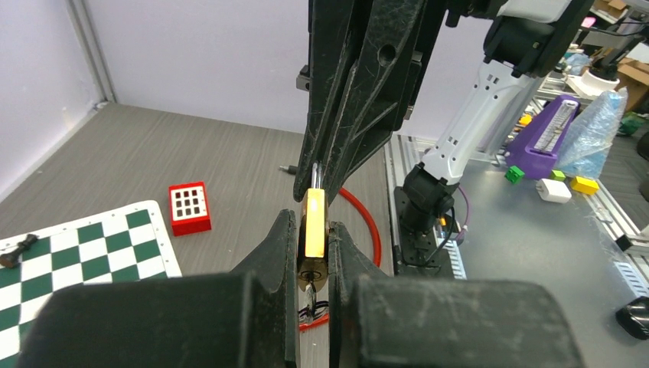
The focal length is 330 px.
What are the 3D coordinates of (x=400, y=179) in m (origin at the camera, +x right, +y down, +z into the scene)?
(0.178, -0.014, 0.774)

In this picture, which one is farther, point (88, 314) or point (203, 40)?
point (203, 40)

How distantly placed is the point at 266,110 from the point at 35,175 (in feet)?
1.635

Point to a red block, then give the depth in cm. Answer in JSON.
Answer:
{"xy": [190, 208], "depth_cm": 58.6}

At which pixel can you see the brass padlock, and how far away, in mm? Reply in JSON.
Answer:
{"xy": [311, 239], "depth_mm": 124}

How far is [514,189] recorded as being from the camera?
2.650 ft

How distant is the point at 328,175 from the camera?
0.164m

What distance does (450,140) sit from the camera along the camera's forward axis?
1.752 feet

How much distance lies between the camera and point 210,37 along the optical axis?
744mm

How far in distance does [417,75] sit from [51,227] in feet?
2.130

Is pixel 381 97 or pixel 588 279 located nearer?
pixel 381 97

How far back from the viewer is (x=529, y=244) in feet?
2.250

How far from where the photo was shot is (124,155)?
2.309 feet

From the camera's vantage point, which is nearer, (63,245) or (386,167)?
(63,245)

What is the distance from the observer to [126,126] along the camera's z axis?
77.4 cm

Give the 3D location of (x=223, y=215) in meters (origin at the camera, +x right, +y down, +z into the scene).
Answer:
(-0.192, 0.057, 0.629)

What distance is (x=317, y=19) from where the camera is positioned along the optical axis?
0.511ft

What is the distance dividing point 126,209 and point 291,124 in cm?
44.2

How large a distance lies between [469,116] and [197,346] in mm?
541
